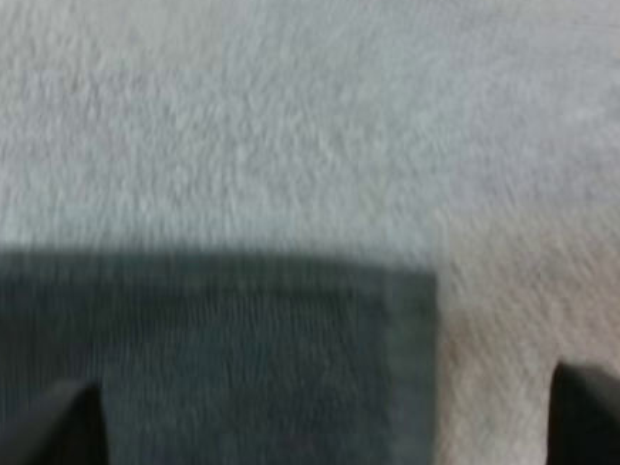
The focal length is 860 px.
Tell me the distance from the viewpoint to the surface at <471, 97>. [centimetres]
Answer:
About 21.2 cm
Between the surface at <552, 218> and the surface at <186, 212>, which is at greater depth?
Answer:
The surface at <186, 212>
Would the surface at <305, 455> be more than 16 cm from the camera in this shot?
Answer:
Yep
